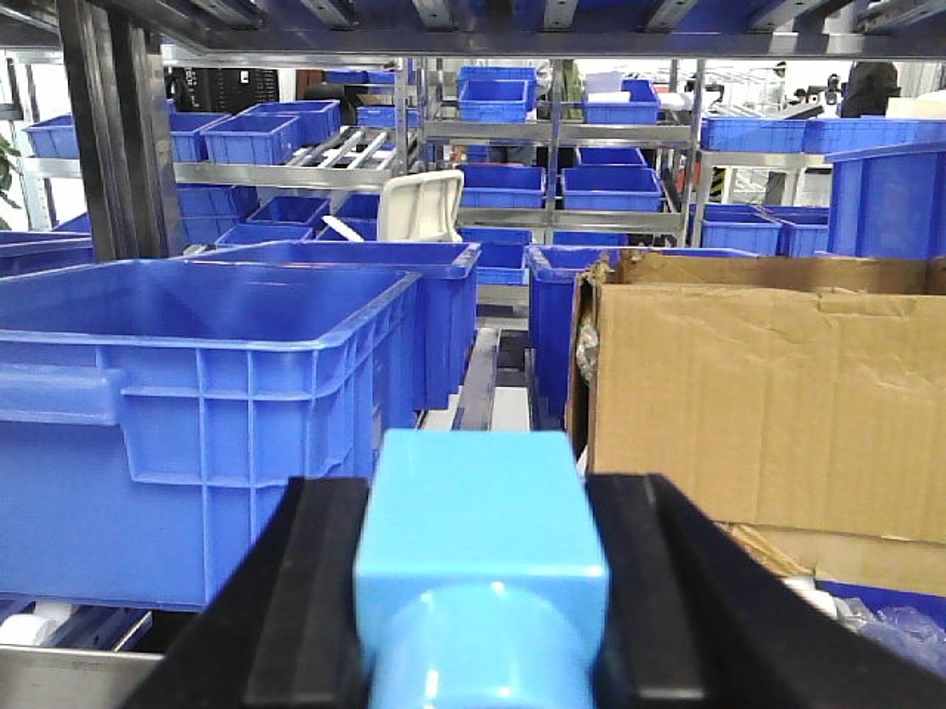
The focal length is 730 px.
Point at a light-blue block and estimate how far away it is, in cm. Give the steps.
Position in the image: (481, 567)
Endpoints: (355, 569), (606, 569)
Size in the image = 606 - 355 = 251 px
True size ≈ 3.0 cm
Distance = focal length * true size / size in the image = 730 * 3.0 / 251 = 8.7 cm
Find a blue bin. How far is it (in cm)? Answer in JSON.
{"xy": [166, 409], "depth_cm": 39.7}
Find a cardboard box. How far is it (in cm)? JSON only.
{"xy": [776, 384], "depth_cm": 47.8}
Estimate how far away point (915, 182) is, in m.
0.94
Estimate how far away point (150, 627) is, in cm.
45.5
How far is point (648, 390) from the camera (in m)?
0.49
